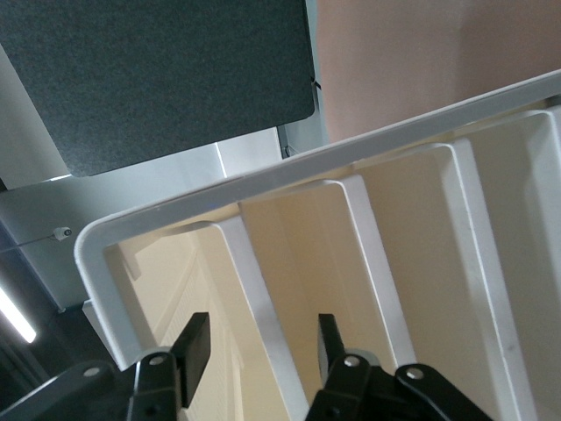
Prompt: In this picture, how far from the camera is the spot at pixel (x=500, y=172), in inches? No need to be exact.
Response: 9

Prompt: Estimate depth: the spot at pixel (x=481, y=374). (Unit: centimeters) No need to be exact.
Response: 24

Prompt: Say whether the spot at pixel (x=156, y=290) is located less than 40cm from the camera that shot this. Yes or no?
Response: yes

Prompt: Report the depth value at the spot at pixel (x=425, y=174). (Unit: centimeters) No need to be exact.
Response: 22

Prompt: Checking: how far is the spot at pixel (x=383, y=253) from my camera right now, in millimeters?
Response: 186

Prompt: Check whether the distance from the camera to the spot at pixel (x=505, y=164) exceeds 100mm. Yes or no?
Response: yes

